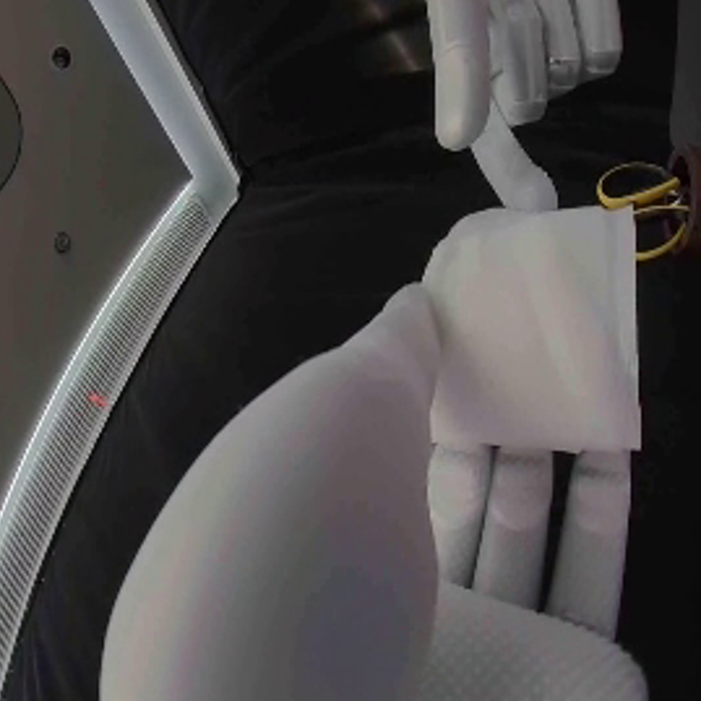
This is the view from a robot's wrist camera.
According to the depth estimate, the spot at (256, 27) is 110 centimeters from the camera.
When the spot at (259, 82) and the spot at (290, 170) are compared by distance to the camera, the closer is the spot at (259, 82).
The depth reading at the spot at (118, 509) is 99 centimeters.
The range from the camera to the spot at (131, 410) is 123 centimeters.
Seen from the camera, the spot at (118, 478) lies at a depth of 107 centimeters.
